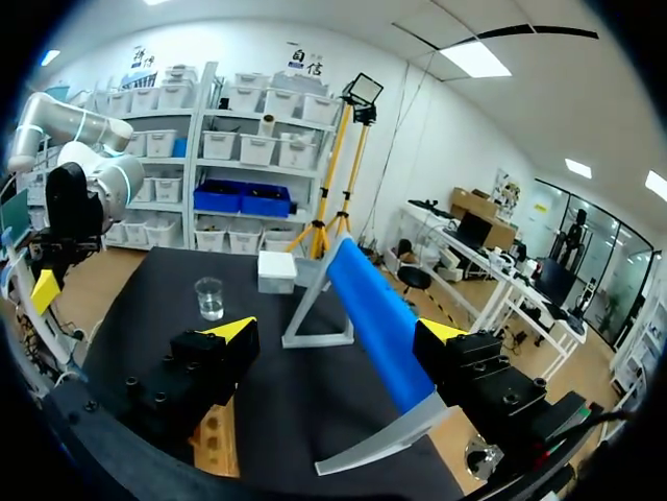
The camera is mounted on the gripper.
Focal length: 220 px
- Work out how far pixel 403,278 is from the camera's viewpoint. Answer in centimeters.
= 177
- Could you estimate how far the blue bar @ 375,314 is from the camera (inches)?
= 9
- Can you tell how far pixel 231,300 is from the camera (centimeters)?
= 52
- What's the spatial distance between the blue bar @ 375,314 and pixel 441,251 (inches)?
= 114
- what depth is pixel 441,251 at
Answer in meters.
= 2.79
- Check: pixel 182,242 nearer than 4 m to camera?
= yep
